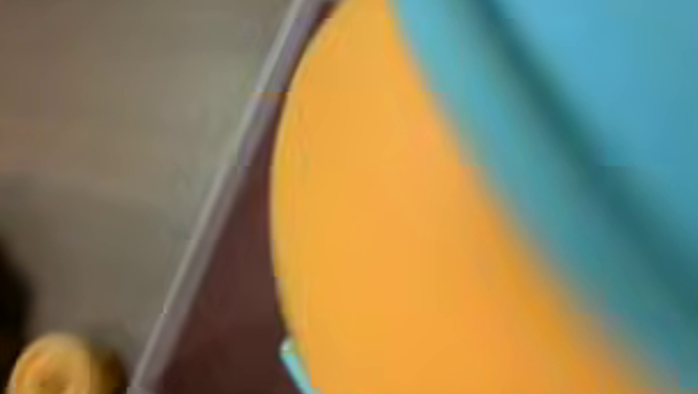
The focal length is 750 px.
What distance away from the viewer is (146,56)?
1.600ft

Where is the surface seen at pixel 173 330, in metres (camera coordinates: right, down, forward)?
(-0.093, 0.072, 0.433)

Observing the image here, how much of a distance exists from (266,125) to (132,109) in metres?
0.10

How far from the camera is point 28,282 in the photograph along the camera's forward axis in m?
0.48

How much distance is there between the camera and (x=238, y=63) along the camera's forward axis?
458 mm

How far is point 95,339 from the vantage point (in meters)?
0.45

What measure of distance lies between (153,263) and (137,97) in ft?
0.35

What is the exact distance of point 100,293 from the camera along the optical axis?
0.46m

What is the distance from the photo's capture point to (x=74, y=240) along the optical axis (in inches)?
18.68

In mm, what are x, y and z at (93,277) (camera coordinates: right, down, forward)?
(-146, 45, 463)

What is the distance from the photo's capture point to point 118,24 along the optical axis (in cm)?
50.3

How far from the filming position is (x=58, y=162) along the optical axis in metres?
0.49

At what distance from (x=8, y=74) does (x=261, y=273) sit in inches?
9.68

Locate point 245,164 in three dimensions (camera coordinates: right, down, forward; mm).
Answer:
(-57, -19, 440)

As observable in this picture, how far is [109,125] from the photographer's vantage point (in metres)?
0.49

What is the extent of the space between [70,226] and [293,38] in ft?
0.58
